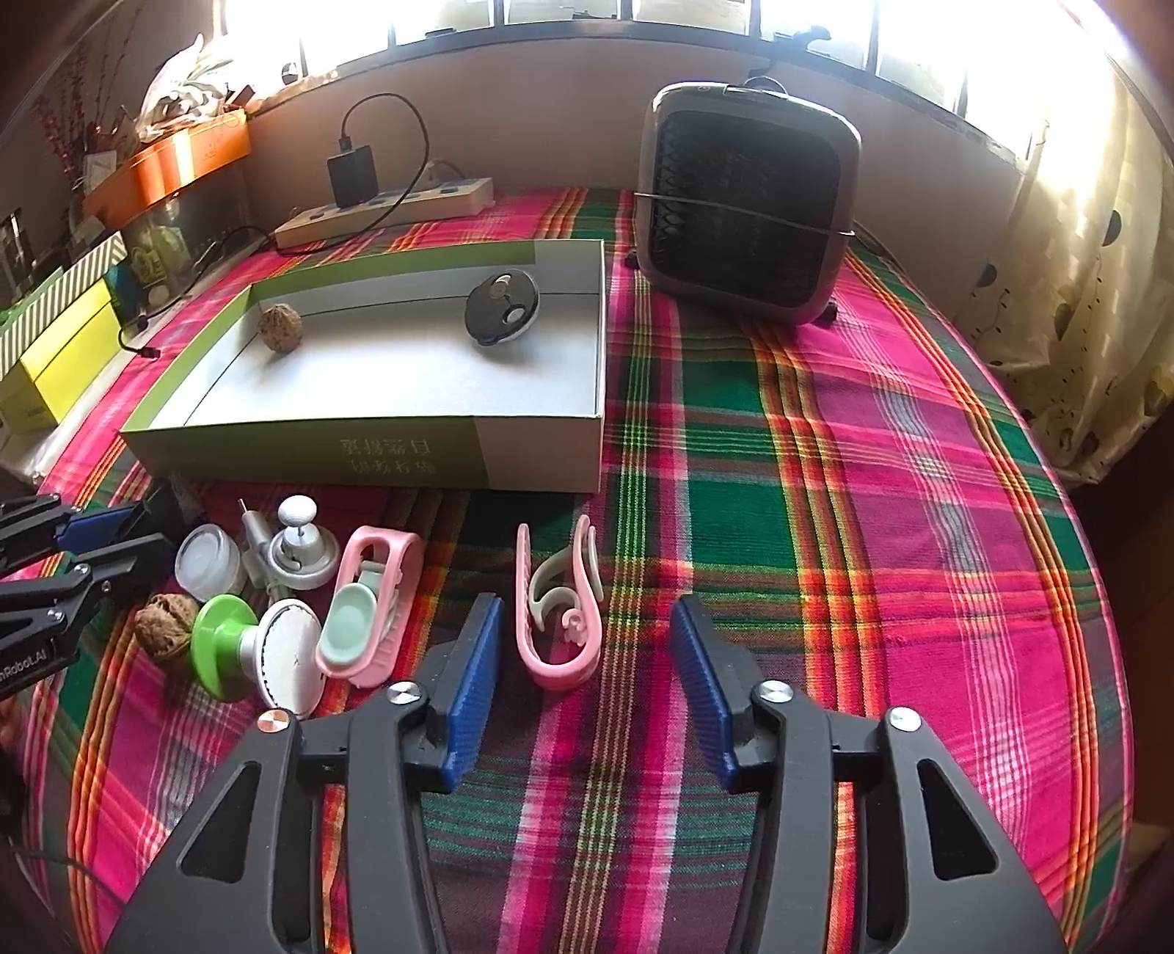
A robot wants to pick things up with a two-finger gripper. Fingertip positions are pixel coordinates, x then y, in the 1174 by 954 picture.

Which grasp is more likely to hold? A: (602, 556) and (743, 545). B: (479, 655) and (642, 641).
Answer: B

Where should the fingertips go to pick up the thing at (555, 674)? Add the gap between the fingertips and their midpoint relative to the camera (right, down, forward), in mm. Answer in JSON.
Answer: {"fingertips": [[483, 613], [641, 606]], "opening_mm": 45, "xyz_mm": [-6, 33, 124]}

